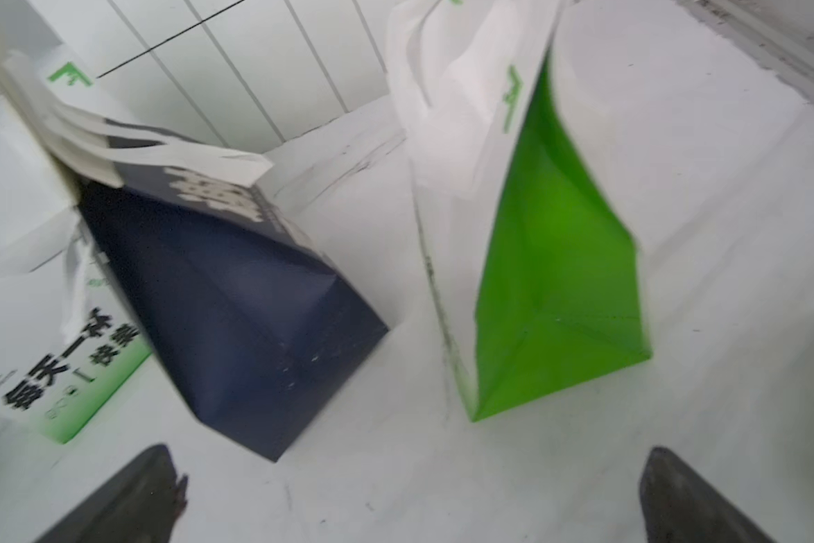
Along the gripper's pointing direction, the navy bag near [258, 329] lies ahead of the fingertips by 12.1 centimetres.
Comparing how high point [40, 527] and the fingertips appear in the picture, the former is lower.
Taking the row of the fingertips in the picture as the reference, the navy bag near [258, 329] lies above it.
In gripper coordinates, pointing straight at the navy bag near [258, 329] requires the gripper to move down.
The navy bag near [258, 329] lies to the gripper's left.
